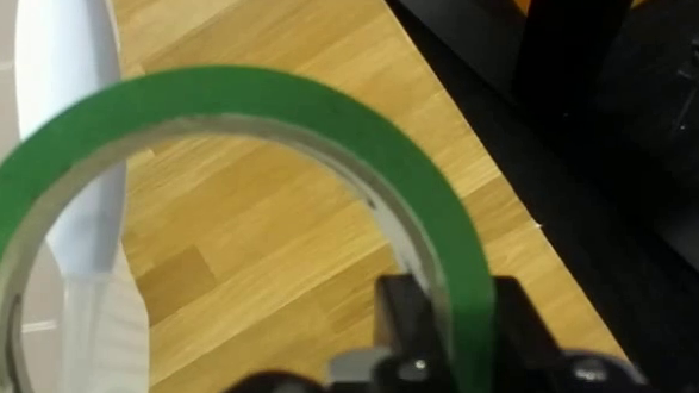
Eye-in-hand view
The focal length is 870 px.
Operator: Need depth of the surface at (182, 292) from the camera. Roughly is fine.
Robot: 46 cm.
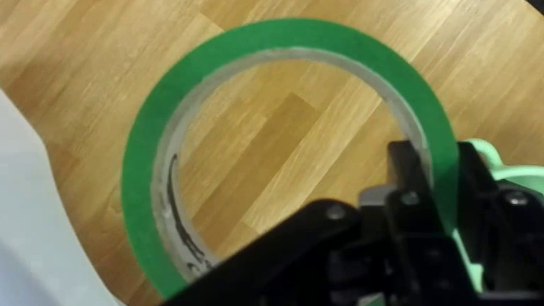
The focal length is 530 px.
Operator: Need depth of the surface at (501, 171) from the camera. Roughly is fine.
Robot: 31 cm.
